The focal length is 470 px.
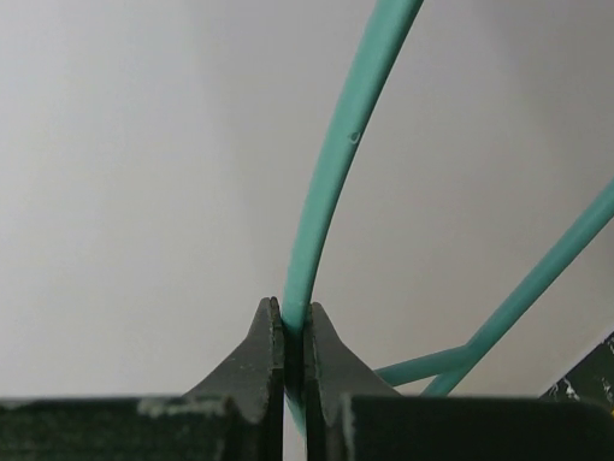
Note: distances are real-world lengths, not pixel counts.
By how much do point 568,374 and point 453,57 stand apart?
1.566 ft

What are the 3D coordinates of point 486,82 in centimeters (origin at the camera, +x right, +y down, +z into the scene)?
(17.3, -14.2, 46.0)

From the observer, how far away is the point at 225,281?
553 mm

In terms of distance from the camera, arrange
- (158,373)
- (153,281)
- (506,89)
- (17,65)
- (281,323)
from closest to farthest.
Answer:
(281,323) → (17,65) → (506,89) → (153,281) → (158,373)

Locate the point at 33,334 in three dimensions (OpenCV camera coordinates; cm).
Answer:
(-34.4, 13.0, 57.8)

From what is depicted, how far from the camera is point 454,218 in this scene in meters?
0.531

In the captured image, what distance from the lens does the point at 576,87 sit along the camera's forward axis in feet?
1.530

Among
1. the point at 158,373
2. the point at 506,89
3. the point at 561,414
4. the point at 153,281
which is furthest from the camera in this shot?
the point at 158,373

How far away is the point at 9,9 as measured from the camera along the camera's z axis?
400 millimetres

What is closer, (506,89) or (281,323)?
(281,323)

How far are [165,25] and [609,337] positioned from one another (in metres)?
0.651

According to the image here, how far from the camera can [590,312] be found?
61.0 centimetres

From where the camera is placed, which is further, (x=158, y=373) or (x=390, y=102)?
(x=158, y=373)

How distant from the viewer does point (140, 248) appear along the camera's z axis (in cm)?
52.5

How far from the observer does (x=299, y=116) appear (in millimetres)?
463

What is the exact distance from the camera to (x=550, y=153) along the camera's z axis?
499 mm

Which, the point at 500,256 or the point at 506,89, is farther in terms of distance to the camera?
the point at 500,256

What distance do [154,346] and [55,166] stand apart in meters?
0.253

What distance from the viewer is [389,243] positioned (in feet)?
1.779

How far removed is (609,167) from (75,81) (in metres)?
0.548

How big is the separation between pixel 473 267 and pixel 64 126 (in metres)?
0.470

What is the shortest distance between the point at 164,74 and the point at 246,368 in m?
0.405

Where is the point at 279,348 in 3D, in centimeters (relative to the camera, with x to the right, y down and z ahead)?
(-0.6, 2.8, 10.9)
